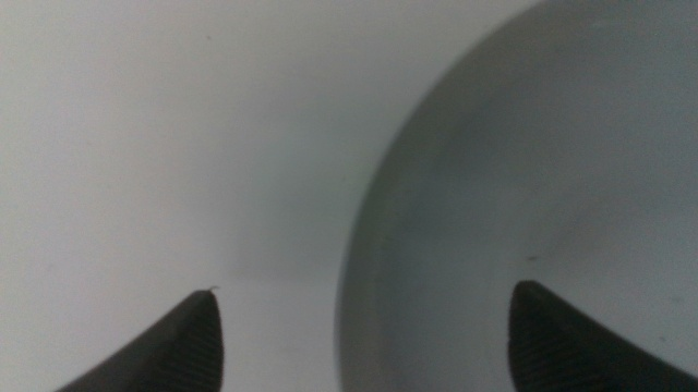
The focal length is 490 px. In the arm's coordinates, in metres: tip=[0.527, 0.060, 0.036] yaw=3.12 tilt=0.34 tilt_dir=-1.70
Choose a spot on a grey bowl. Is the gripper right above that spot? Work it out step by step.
Grey bowl: at (524, 163)
Going straight down, the gripper lands at: (363, 292)
Offset right in the picture ≈ 0.048 m
Offset up in the picture ≈ 0.035 m
Picture right, in the arm's axes = (cos(yaw), sin(yaw)) = (cos(3.12), sin(3.12)) = (-1.000, 0.022)
Picture up, in the arm's axes = (-sin(yaw), cos(yaw)) = (-0.022, -1.000)
Move = offset right * picture right + offset up * picture up = 0.048 * (-1.000, 0.022) + 0.035 * (-0.022, -1.000) = (-0.049, -0.034) m
New position = tip + move = (0.527, 0.060) + (-0.049, -0.034) = (0.478, 0.026) m
Distance to move = sqrt((-0.049)^2 + (-0.034)^2) = 0.060 m
Lined up (within 0.02 m)? 0.060 >= 0.02, so no
